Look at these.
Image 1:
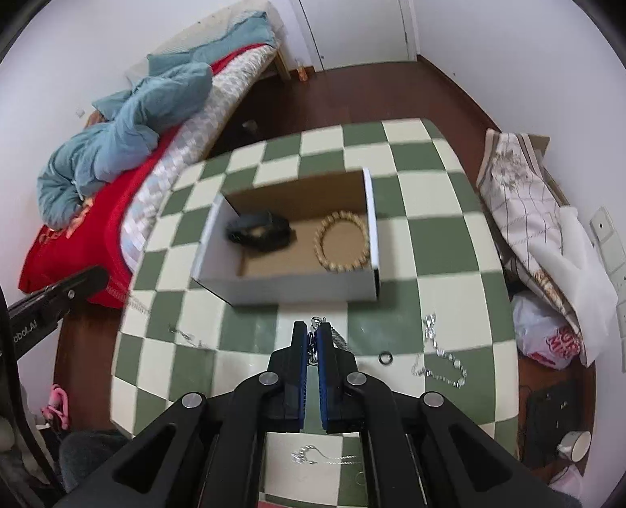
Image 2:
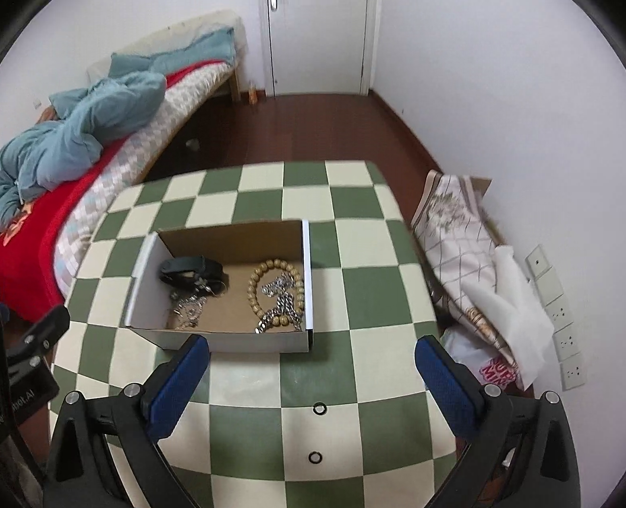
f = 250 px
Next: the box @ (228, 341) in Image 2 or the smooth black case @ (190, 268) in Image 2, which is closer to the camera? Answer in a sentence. I'd say the box.
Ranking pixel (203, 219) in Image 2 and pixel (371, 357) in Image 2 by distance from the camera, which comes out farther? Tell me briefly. pixel (203, 219) in Image 2
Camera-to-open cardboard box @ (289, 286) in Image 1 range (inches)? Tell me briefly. Estimated at 9.2 in.
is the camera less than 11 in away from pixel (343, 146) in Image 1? no
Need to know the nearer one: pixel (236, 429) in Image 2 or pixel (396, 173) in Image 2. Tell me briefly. Should be pixel (236, 429) in Image 2.
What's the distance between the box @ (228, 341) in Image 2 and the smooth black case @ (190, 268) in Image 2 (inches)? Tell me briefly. About 3.8 in, straight-line.
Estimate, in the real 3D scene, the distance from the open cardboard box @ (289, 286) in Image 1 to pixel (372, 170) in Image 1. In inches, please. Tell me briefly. Just about 8.8 in.
